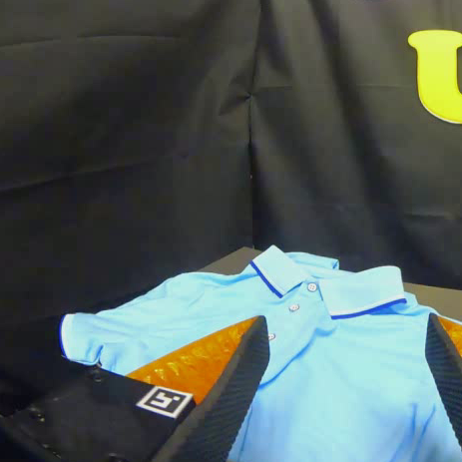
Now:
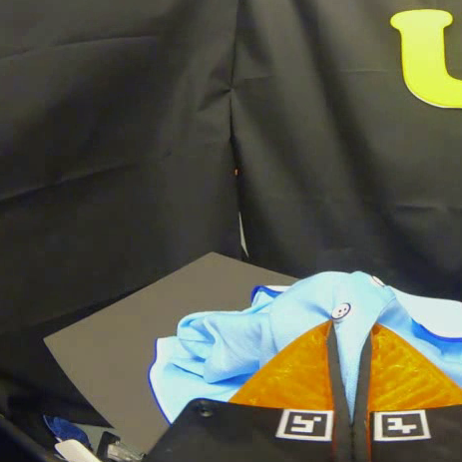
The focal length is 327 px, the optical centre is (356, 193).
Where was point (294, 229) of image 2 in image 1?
[307, 234]
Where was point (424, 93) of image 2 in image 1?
[437, 109]
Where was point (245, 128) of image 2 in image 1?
[263, 134]
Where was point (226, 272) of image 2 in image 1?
hidden
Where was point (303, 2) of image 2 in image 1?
[324, 16]
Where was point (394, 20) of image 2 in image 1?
[411, 39]
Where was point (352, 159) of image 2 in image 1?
[365, 168]
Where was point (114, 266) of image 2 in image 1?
[124, 265]
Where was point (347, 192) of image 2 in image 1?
[359, 200]
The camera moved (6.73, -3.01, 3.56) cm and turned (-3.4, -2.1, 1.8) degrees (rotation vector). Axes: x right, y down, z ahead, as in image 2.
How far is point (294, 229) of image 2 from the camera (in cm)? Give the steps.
Same point in image 1: (307, 234)
Lens distortion: too large to triangulate
Depth by eye ≈ 95.3 cm
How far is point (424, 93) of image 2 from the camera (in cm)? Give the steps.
Same point in image 1: (437, 109)
Lens distortion: too large to triangulate
Depth by eye ≈ 79.5 cm
